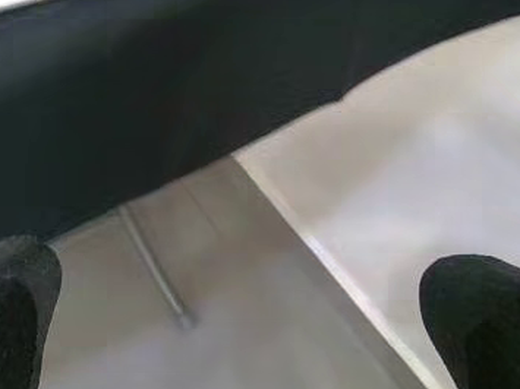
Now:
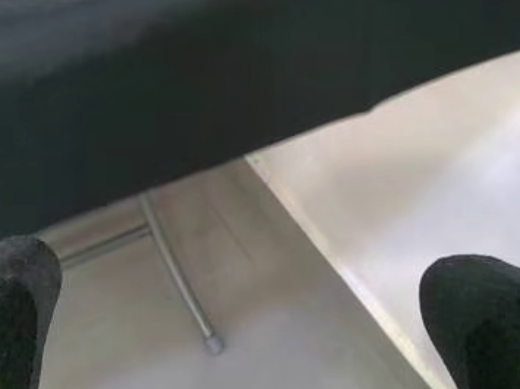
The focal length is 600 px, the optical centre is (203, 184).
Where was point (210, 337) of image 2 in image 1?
[181, 314]
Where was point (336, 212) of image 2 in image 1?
[300, 180]
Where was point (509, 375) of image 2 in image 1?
on the gripper
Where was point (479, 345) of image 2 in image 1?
on the gripper
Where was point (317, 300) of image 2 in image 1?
[284, 267]
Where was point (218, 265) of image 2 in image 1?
[185, 238]
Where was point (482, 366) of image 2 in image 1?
on the gripper
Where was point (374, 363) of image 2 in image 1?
[342, 325]
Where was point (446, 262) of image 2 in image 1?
on the gripper
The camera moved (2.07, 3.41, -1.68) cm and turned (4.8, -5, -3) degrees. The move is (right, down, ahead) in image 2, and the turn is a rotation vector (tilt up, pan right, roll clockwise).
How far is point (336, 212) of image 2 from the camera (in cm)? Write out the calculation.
Same point in image 1: (300, 180)
Lens distortion: small
Corrected for the turn = (300, 180) rotated by (-4.8, 5, 3) degrees = (354, 237)
Parallax in y = 237 - 212 = 25 px
Pixels from centre = 237 - 184 = 53 px
Depth = (focal length * move down - pixels from centre * move ahead) / parallax = (600 * 3.41 - 53 * (-1.68)) / 25 = (2046 - (-89.04)) / 25 = 2135.04 / 25 = 85.4 cm
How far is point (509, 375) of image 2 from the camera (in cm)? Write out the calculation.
Same point in image 1: it moves with the camera, so can't triangulate
Estimated depth ~ 7.6 cm
